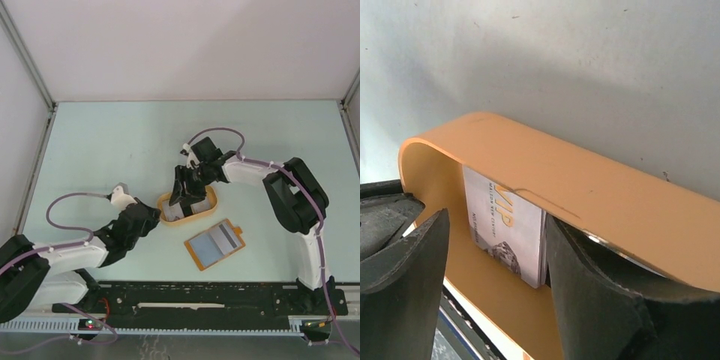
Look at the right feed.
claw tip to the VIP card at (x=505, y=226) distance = 0.018 meters.
